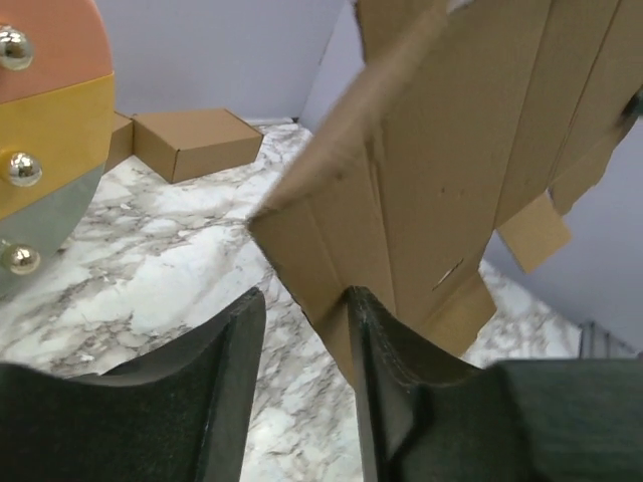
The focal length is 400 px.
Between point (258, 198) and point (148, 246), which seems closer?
point (148, 246)

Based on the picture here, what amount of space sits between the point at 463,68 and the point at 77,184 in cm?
31.8

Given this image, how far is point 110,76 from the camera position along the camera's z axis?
30.5 cm

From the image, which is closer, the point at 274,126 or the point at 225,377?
the point at 225,377

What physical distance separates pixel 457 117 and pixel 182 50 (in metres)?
0.580

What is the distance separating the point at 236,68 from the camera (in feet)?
2.299

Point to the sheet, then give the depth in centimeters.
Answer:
[442, 181], 16.2 centimeters

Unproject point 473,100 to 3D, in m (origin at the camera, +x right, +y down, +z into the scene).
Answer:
(0.054, -0.053, 0.143)

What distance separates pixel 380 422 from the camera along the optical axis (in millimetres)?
73

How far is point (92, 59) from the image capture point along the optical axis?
0.278 m

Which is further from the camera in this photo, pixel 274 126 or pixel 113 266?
pixel 274 126

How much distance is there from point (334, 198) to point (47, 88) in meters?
0.233

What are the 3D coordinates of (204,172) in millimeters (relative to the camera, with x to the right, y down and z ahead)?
(-175, -108, 571)

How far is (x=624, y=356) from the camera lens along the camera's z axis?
0.677 meters

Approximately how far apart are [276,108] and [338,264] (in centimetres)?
79.0

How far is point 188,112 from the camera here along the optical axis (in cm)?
59.4

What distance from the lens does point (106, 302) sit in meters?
0.354

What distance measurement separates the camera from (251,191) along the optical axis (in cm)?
59.8
